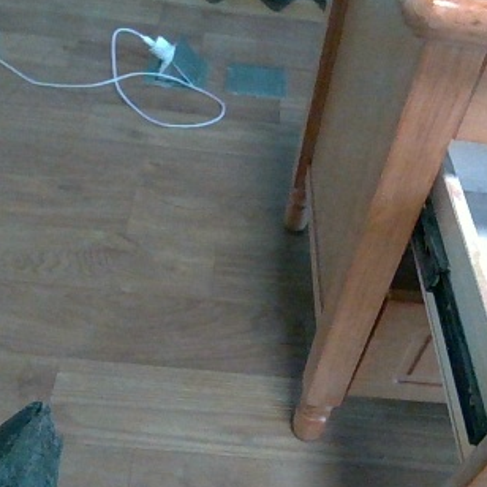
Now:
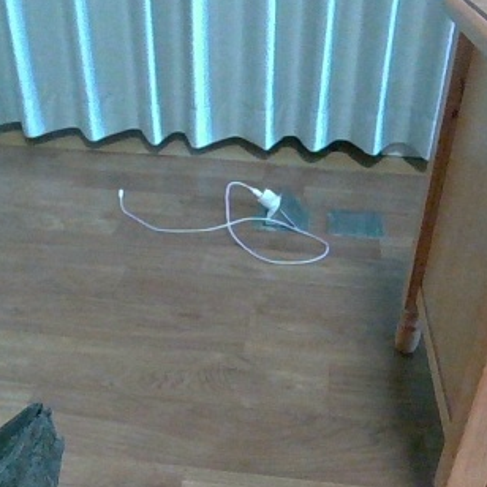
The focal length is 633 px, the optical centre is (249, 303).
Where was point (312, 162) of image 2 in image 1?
[214, 1]
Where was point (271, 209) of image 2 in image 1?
[164, 61]
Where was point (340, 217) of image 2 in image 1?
[240, 72]
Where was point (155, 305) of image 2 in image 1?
[31, 176]
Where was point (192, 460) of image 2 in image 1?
[67, 350]
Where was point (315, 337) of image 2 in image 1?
[203, 213]
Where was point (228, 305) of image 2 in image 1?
[112, 176]
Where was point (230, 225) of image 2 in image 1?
[117, 80]
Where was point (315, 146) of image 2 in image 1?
out of view
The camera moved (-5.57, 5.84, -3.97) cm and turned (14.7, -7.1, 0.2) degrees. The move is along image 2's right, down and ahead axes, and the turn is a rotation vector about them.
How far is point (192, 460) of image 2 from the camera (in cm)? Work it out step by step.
Match in image 1: (67, 350)
Lens distortion: small
Without the rotation = (67, 350) rotated by (-14.7, 7.1, -0.2) degrees = (143, 517)
Shift in y = 517 - 460 = 57 px
Pixels from centre = 517 - 303 = 214 px
Depth = (focal length * move down - pixels from centre * move ahead) / shift = (633 * 5.84 - 214 * (-3.97)) / 57 = (3696.72 - (-849.58)) / 57 = 4546.3 / 57 = 79.8 cm
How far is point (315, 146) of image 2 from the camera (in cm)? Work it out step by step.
Match in image 1: out of view, so can't triangulate
Depth ~ 161.8 cm
